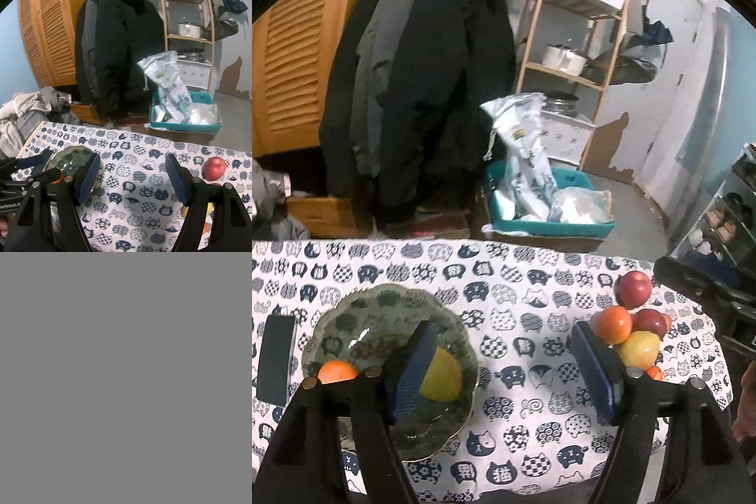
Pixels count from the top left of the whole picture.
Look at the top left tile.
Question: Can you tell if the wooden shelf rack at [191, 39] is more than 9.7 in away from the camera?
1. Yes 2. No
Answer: 1

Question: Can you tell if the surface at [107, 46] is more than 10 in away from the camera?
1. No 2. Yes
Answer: 2

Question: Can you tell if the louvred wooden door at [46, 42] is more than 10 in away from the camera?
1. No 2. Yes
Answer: 2

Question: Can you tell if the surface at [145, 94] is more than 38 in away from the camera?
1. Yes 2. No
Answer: 2

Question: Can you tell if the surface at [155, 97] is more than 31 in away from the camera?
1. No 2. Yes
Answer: 1

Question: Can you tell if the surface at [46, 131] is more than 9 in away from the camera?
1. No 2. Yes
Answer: 2

